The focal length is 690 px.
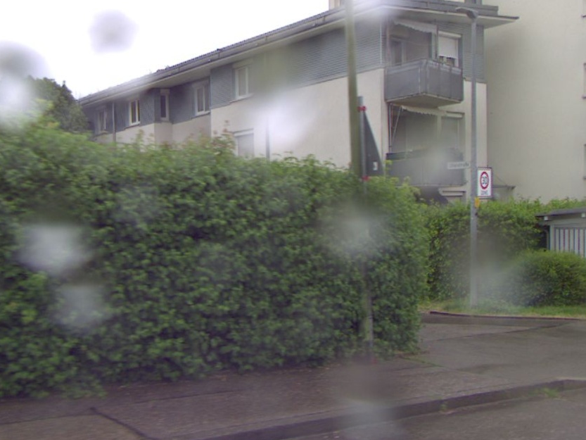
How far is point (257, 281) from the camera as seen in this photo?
7336 mm

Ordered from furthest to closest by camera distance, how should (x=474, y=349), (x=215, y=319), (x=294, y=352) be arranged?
(x=474, y=349)
(x=294, y=352)
(x=215, y=319)

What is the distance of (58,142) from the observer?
5.87m

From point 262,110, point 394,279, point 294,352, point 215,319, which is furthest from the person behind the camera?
point 262,110

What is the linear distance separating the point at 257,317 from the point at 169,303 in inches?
42.8

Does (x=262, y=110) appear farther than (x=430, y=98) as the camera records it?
Yes

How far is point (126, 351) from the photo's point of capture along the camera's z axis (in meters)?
6.24

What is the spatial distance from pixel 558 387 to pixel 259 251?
3457mm

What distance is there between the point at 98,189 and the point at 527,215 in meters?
14.9

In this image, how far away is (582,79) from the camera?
26961 millimetres

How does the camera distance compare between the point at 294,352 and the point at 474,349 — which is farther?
the point at 474,349

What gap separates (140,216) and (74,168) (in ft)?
2.52

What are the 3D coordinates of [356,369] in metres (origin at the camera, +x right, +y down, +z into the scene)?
(0.69, 1.65, 8.20)

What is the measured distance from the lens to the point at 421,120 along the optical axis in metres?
25.8

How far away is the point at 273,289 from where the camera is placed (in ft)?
24.3

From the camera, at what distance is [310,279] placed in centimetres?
765

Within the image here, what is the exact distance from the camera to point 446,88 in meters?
24.0

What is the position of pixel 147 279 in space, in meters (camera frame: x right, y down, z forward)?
(-1.37, 0.54, 6.40)

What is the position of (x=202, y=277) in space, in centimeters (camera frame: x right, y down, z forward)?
(-89, 54, 672)

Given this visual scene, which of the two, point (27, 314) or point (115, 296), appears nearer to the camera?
point (27, 314)

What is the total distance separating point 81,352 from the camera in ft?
19.8

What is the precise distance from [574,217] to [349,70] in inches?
470

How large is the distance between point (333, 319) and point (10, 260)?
392cm
